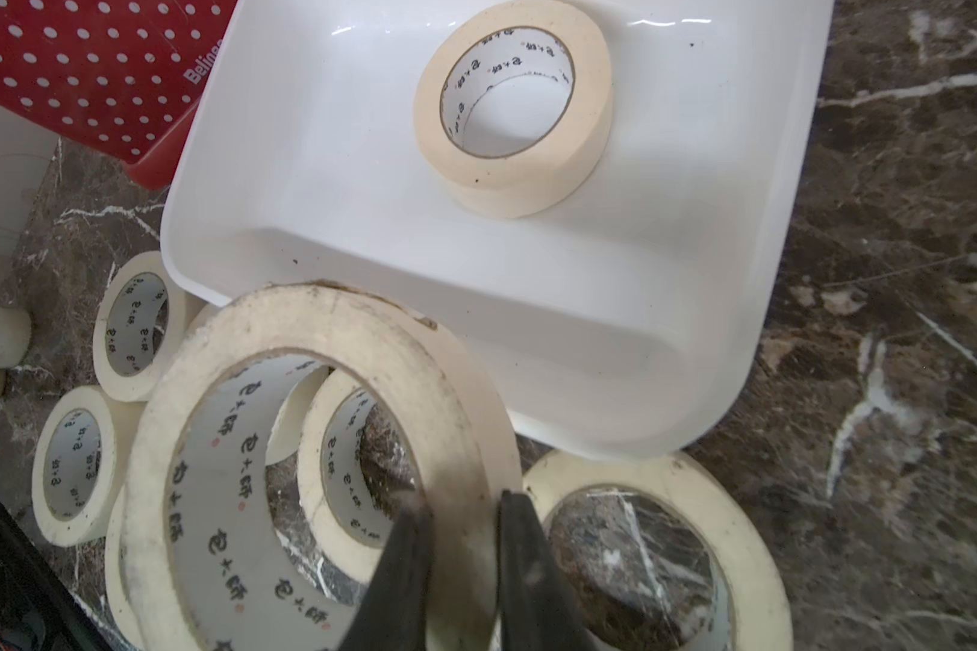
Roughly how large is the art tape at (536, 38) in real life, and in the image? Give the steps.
Real size ≈ 12.0 cm
Edges: (460, 26), (582, 182)
Size in the image = √((582 − 460)² + (182 − 26)²) = 198 px
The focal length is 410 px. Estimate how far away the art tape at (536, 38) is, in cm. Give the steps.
Distance = focal length × real size ÷ size in the image = 410 × 12.0 ÷ 198 = 24.8 cm
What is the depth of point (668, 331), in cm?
21.2
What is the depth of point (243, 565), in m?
0.13
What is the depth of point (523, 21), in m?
0.24
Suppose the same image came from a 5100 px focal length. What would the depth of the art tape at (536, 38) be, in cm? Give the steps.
Distance = focal length × real size ÷ size in the image = 5100 × 12.0 ÷ 198 = 309.1 cm
